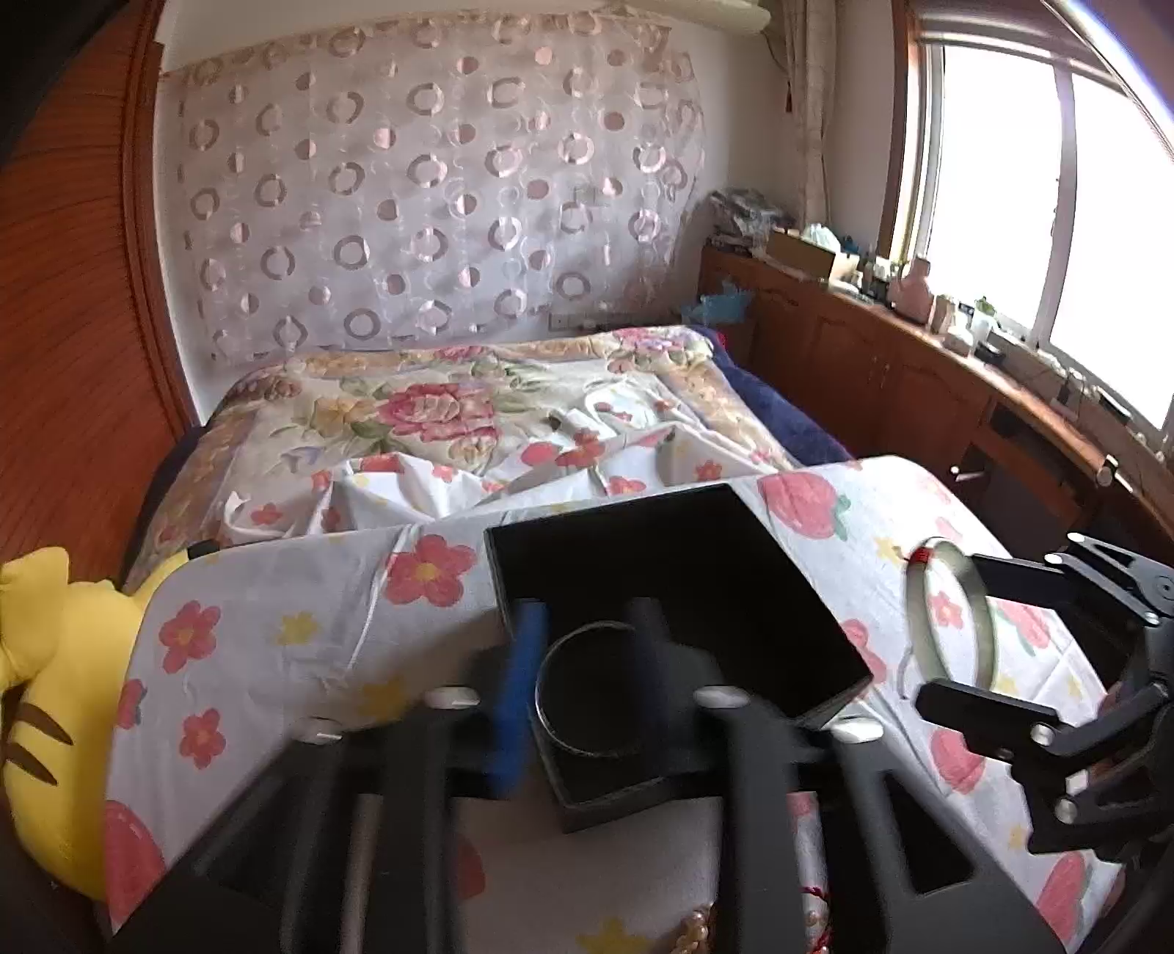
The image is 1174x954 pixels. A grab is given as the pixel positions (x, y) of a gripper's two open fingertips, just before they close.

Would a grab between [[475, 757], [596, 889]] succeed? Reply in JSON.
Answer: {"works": false, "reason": "slips"}

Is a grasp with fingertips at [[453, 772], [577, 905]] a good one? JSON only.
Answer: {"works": false, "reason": "misses"}

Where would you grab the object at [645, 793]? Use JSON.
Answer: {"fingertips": [[593, 859], [614, 768]]}

